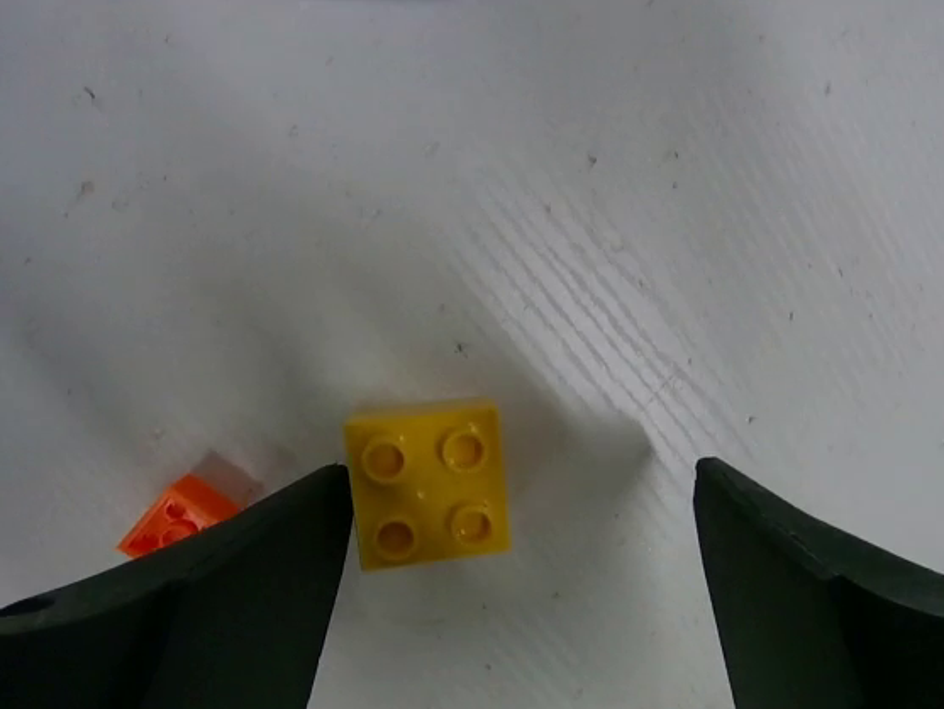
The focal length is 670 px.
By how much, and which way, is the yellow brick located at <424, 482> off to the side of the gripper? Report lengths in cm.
2.0 left
